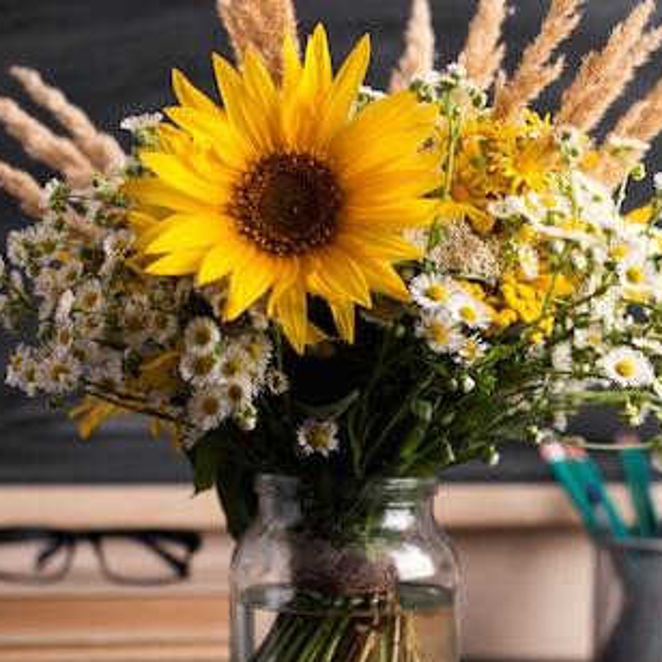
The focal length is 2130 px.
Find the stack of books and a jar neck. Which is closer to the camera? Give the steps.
Stack of books: at (82, 648), depth ≈ 125.3 cm
Jar neck: at (344, 501), depth ≈ 98.3 cm
Comparison: 98.3 < 125.3
Closer: jar neck
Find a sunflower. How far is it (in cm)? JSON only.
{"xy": [289, 190], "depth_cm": 94.3}
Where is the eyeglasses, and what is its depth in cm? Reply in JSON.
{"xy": [106, 547], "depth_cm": 142.2}
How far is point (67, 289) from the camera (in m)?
0.976
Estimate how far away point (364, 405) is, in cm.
96.5
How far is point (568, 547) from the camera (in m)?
1.428
